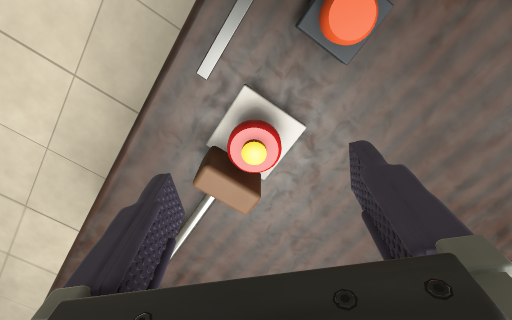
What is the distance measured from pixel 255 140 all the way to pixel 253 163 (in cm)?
3.3

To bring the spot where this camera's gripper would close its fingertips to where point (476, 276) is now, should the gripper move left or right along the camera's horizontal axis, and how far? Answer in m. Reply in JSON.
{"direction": "right", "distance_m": 0.049}

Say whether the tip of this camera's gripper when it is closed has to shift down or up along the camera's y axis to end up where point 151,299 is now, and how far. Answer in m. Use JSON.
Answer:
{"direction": "down", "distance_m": 0.021}

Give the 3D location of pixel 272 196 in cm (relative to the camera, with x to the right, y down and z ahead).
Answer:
(3.1, 6.8, 52.2)

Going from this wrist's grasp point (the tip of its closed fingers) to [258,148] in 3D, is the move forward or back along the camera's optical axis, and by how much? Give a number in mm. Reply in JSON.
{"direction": "forward", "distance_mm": 233}

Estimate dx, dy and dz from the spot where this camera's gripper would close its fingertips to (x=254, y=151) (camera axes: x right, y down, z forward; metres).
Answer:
(-0.005, -0.023, 0.235)

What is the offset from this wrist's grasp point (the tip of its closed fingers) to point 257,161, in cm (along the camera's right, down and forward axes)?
(-0.1, -0.9, 24.2)

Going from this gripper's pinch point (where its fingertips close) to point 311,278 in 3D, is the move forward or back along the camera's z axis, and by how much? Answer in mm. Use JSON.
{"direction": "back", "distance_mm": 91}

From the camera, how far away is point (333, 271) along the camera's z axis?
0.204 feet

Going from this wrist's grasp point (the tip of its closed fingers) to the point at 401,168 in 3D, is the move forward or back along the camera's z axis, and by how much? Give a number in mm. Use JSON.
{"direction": "back", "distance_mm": 43}

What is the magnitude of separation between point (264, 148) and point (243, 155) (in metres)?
0.03

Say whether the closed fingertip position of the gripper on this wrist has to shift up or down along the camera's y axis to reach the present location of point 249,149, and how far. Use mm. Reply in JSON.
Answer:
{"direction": "up", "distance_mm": 26}

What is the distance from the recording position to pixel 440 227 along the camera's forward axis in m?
0.08

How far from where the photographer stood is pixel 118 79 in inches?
45.76

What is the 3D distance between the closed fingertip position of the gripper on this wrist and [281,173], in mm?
350

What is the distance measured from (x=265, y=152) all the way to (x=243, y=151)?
31mm

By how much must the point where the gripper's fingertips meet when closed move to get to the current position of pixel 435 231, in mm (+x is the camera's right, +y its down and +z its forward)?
(48, 9, -75)

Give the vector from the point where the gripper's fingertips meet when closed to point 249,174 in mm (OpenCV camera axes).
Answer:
(-13, 12, 299)

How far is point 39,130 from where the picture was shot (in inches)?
49.95

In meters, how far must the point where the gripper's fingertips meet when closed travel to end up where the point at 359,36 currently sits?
0.28
